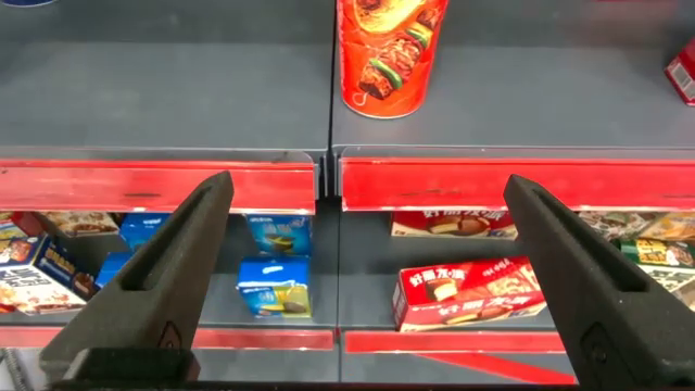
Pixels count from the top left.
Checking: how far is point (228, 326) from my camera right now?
57.2 cm.
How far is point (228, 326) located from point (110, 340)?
55.9 cm.
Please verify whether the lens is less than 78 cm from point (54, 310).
Yes.
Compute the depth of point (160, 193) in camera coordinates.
25.7 cm.
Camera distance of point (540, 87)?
28.6 cm.
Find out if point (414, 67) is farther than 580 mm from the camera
No.
